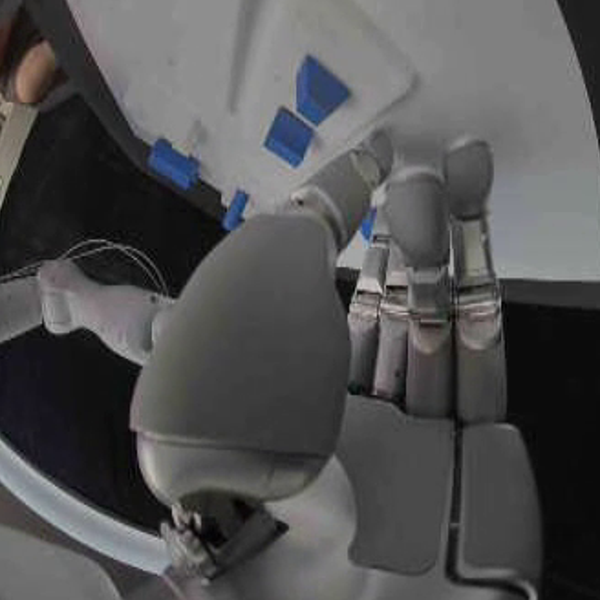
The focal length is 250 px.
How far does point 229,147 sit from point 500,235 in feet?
0.738

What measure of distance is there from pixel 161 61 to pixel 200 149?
12.7 cm

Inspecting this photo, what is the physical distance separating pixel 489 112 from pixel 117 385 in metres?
1.342

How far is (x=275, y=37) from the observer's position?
0.074 m

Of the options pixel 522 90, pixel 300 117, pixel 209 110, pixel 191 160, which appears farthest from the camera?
pixel 191 160

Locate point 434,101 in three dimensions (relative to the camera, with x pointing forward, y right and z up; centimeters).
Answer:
(7.6, 5.4, 6.3)

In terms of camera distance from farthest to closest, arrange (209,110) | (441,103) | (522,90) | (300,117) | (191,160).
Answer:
(191,160), (209,110), (300,117), (441,103), (522,90)

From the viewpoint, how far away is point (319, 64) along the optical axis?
77 millimetres

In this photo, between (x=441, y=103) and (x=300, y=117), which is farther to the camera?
(x=300, y=117)

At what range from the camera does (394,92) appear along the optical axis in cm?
7.5

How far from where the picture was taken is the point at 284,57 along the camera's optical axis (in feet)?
0.268

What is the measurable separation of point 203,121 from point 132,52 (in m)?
0.075

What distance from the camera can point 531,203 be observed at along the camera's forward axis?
3.45 inches

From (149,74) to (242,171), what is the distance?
0.116 m

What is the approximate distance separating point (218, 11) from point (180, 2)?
2.3 centimetres

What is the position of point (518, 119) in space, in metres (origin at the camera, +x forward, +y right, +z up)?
(0.059, 0.084, 0.052)

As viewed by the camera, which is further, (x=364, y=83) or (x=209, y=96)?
(x=209, y=96)

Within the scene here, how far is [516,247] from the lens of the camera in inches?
4.85

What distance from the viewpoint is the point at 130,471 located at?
43.37 inches

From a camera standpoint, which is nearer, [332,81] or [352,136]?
[332,81]

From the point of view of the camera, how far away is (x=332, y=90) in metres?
0.080

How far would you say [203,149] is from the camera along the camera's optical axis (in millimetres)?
232

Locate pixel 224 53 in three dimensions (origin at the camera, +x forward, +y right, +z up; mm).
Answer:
(91, -40, 93)
